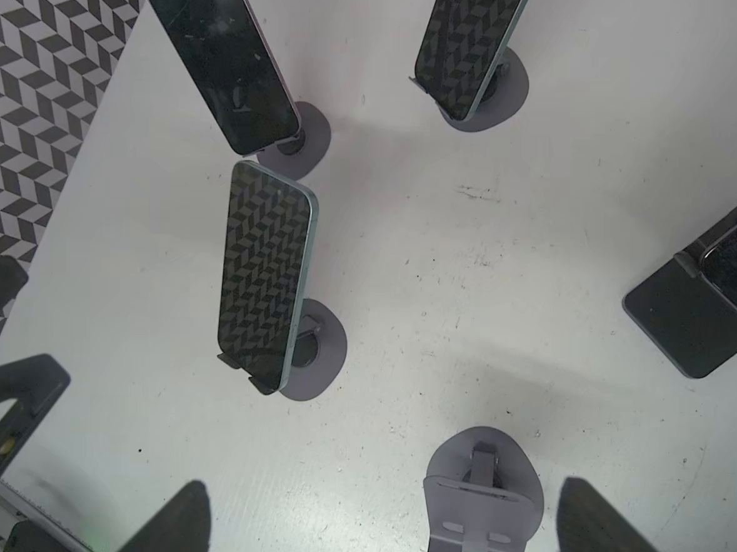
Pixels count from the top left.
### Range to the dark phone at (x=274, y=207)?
That's 27.5 cm.

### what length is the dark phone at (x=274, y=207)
Somewhere around 14.7 cm.

